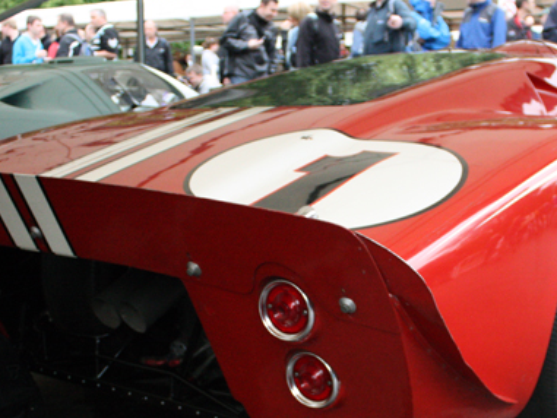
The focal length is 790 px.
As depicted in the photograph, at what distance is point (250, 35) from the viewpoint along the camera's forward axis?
731cm

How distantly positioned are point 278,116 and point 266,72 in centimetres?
512

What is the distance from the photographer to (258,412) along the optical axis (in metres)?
1.76

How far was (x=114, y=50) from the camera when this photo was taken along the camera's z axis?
8.13 meters

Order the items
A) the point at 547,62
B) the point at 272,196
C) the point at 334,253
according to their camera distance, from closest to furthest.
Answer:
the point at 334,253 → the point at 272,196 → the point at 547,62

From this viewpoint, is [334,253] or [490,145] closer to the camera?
[334,253]

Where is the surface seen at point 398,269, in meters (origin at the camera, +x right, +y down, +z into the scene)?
(0.22, 0.11, 1.42)

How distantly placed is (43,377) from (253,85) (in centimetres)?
137

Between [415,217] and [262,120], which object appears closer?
[415,217]

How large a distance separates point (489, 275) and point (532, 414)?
1.86 feet

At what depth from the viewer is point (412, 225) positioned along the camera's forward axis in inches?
62.6

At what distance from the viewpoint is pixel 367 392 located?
5.19 feet

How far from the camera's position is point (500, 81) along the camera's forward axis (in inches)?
105

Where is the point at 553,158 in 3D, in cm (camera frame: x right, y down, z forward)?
(67, -12, 192)

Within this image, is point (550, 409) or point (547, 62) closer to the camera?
point (550, 409)

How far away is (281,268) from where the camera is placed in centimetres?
155

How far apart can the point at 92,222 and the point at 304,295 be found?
544mm

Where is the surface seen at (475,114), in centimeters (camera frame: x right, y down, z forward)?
(61, -29, 245)

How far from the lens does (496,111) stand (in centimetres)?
251

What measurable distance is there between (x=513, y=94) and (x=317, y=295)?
1.40m

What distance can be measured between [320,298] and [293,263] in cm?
9

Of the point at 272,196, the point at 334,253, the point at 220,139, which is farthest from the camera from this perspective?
the point at 220,139

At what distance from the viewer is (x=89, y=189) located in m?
1.77
